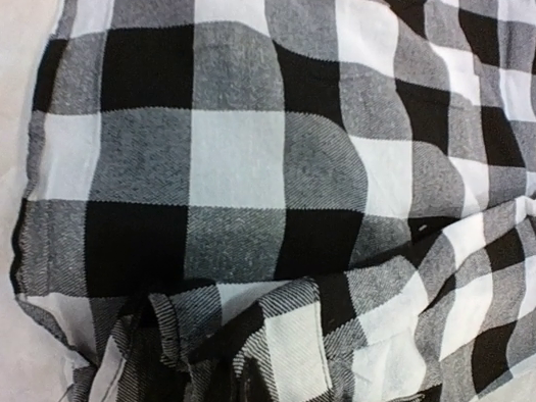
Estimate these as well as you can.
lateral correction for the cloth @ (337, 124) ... right
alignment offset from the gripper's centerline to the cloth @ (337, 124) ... right: 2 in, up: 2 in
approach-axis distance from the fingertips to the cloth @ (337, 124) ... 4 in
